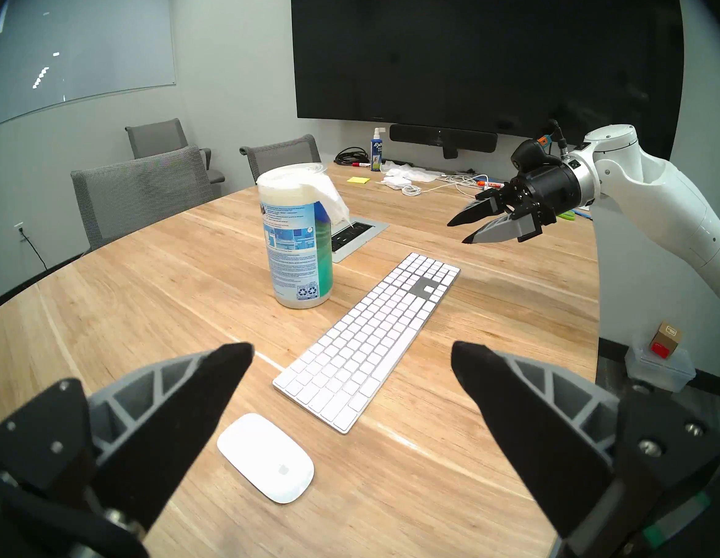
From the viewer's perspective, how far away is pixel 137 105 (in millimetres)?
1891

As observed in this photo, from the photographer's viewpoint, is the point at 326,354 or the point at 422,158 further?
the point at 422,158

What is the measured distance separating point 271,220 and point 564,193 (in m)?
0.405

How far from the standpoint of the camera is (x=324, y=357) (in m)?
0.408

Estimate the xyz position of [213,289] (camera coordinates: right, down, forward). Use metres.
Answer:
(-0.275, 0.021, 0.547)

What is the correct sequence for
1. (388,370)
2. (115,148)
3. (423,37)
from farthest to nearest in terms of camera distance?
1. (115,148)
2. (423,37)
3. (388,370)

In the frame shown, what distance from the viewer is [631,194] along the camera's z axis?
346mm

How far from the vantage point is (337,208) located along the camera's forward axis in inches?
16.04

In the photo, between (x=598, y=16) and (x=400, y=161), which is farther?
(x=400, y=161)

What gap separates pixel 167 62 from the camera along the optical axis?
195.4 centimetres

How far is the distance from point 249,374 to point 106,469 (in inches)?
14.46

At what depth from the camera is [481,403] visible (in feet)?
0.309

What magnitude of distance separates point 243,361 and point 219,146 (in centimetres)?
251.1

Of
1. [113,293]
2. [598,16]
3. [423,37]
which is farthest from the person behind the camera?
[423,37]

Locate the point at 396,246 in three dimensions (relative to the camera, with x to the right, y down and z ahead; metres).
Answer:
(0.089, -0.078, 0.709)

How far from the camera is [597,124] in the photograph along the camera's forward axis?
0.904m

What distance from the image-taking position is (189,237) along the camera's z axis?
74.0 cm

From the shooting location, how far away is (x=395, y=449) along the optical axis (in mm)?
312

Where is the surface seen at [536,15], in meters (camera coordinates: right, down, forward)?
(0.627, -0.922, 0.828)

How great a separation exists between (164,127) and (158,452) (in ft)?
9.104

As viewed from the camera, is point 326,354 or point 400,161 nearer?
point 326,354

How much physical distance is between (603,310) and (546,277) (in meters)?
1.026

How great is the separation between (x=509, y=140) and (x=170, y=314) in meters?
1.349
